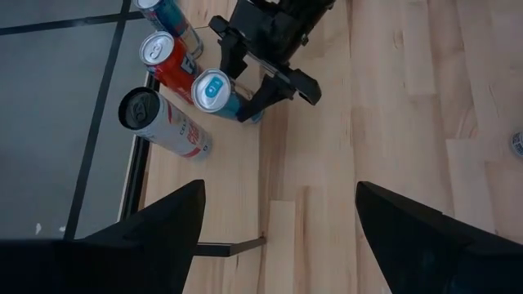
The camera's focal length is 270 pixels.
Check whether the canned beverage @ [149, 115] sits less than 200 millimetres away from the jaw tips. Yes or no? No.
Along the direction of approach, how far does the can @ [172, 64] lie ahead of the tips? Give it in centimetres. 29.7 centimetres.
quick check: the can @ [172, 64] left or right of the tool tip Left.
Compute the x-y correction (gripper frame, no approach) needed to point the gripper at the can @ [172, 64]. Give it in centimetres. Left by 14.1 centimetres / up by 4.1 centimetres.
